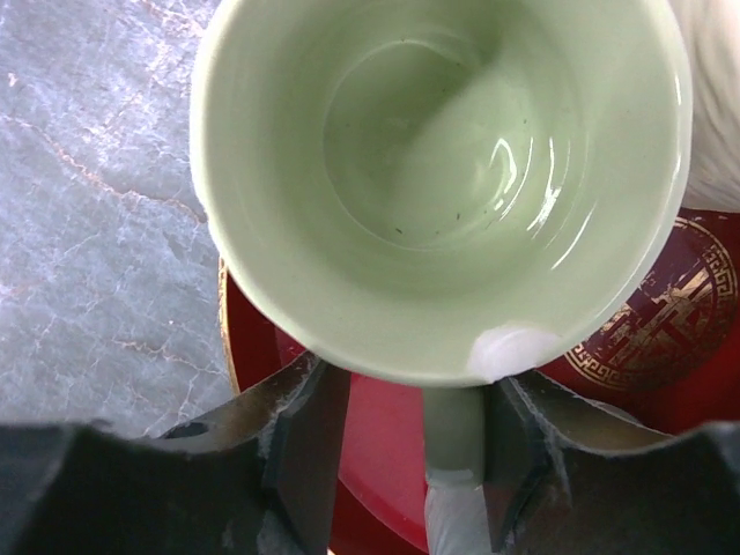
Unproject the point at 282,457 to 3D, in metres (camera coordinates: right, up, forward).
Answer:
(-0.012, -0.024, 0.069)

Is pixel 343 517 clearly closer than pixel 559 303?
No

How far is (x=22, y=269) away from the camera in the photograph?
198 millimetres

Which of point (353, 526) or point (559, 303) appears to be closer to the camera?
point (559, 303)

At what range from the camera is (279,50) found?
11.1cm

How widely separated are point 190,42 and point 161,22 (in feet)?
0.035

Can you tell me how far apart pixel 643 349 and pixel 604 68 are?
0.127 meters

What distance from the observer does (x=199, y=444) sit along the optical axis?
0.212 ft

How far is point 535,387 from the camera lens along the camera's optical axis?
92mm

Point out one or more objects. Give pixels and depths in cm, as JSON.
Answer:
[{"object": "pale green cup", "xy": [435, 174], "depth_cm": 15.1}, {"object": "red tray", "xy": [678, 312], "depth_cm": 17.9}]

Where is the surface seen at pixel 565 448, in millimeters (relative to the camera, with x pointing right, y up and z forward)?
(24, -21, 59)

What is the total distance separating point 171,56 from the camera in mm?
173

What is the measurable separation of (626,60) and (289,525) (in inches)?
3.89

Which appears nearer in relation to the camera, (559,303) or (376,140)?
(559,303)

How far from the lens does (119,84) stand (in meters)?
0.177

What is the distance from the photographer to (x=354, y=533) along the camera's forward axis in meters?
0.202

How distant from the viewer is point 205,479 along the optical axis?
0.159 feet

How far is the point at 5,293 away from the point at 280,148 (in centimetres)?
14.5
